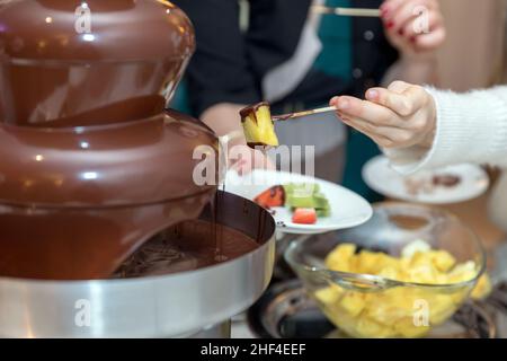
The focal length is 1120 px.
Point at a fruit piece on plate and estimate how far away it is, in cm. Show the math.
Position in the image: (307, 197)
Endpoints: (284, 187), (330, 208)
Size in the image = √((330 - 284)² + (208 - 187)²) = 51 px
Physical size ≈ 5.5 cm
Depth = focal length · physical size / size in the image = 1120 · 5.5 / 51 = 120.8 cm
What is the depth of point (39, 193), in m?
0.893
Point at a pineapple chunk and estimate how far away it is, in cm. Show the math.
Position in the image: (258, 125)
Endpoints: (251, 106), (266, 146)
Size in the image = √((266 - 251)² + (146 - 106)²) = 43 px
Physical size ≈ 3.8 cm
Depth = focal length · physical size / size in the image = 1120 · 3.8 / 43 = 99.0 cm
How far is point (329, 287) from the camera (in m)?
1.255
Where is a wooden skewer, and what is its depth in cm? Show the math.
Position in the image: (346, 11)
Endpoints: (311, 8), (380, 14)
Size in the image = √((380 - 311)² + (14 - 8)²) = 69 px
Physical size ≈ 10.1 cm
Depth = focal length · physical size / size in the image = 1120 · 10.1 / 69 = 163.9 cm
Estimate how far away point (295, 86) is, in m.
1.762
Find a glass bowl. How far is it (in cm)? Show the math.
Position in the image: (384, 291)
Endpoints: (305, 287), (483, 257)
Size in the image = √((483 - 305)² + (287 - 257)²) = 181 px
Physical size ≈ 20.1 cm
Depth = focal length · physical size / size in the image = 1120 · 20.1 / 181 = 124.4 cm
